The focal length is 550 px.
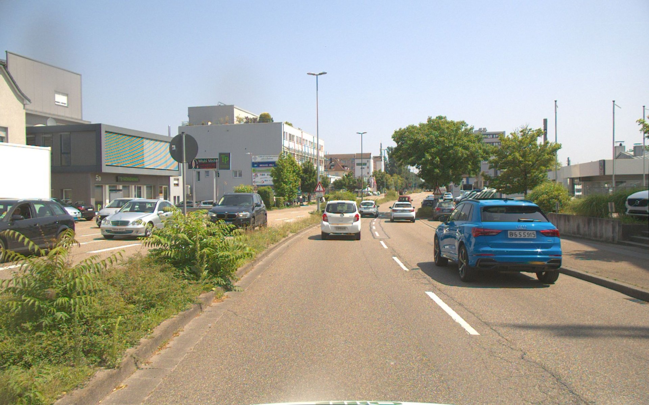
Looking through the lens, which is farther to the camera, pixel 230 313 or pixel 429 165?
pixel 429 165

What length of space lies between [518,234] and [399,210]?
28.8 m

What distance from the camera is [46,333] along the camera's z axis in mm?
4705

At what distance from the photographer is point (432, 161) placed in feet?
152

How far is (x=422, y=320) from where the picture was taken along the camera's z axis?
6.96m

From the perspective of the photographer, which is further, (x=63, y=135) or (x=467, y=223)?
(x=63, y=135)

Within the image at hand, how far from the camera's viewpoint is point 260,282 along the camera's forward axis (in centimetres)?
1009

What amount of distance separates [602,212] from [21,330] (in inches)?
815

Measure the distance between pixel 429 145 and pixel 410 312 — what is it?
39.9 metres

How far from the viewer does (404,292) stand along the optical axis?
30.1ft

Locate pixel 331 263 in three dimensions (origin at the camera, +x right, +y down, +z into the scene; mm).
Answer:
(47, 1490, 13238)

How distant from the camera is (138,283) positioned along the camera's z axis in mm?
7007

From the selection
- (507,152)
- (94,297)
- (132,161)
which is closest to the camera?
(94,297)

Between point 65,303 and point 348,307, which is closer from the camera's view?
point 65,303

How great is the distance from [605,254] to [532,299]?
697cm

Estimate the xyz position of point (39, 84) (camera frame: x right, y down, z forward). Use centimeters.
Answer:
(-2671, -1009, 5014)

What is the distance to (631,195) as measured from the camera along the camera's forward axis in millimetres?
19040

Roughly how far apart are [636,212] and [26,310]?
19.2 metres

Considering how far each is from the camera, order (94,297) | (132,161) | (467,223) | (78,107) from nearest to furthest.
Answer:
(94,297) < (467,223) < (132,161) < (78,107)

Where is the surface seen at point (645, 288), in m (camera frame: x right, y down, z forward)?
(5.30, 1.44, 9.17)

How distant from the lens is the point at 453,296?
8814 millimetres

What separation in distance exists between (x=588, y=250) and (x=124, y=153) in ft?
133

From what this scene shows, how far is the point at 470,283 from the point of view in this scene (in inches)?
403
